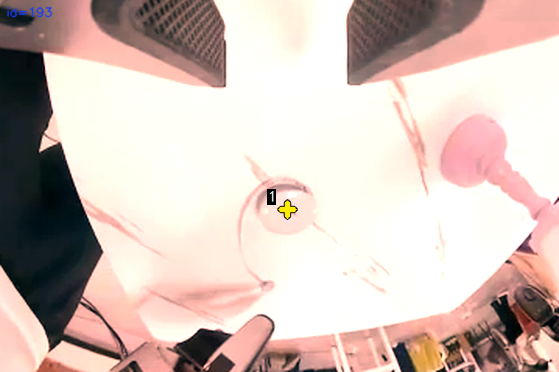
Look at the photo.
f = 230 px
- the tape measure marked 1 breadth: 0.056 metres
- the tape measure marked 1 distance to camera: 0.212 metres
